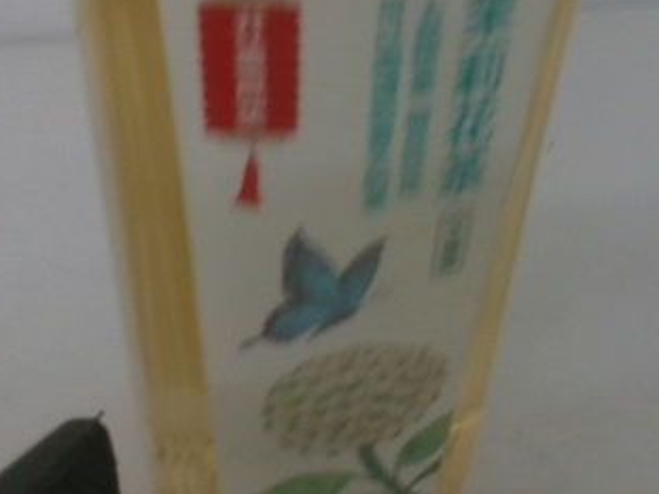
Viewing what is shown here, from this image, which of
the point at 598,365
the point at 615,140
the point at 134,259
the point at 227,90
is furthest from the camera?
the point at 615,140

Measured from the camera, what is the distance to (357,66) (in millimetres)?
122

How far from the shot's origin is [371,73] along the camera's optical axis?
0.12 meters

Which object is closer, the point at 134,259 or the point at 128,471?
the point at 134,259

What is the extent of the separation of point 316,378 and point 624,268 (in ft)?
0.41

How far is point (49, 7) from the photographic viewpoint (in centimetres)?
30.3

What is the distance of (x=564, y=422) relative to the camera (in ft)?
0.68

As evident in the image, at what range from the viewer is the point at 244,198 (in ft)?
0.41

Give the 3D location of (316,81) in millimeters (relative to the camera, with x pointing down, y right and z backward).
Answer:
(-20, -2, -118)

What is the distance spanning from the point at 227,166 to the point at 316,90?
15mm

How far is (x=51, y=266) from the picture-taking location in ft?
0.78

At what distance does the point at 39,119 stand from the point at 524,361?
16.0cm

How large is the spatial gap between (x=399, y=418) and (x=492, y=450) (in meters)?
0.05

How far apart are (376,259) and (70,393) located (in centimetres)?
9.8

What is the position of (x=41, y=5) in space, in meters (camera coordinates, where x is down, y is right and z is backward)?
(-0.075, -0.089, -0.302)

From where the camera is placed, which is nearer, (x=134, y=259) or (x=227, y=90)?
(x=227, y=90)

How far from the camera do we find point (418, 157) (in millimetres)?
142

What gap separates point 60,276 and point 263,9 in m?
0.14

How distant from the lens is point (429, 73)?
0.557ft

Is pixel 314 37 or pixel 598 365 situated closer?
pixel 314 37

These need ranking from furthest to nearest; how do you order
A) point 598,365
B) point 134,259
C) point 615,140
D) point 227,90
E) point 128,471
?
point 615,140
point 598,365
point 128,471
point 134,259
point 227,90

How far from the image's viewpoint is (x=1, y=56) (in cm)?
30.8

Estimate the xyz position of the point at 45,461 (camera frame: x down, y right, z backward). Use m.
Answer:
(0.023, -0.030, -0.105)
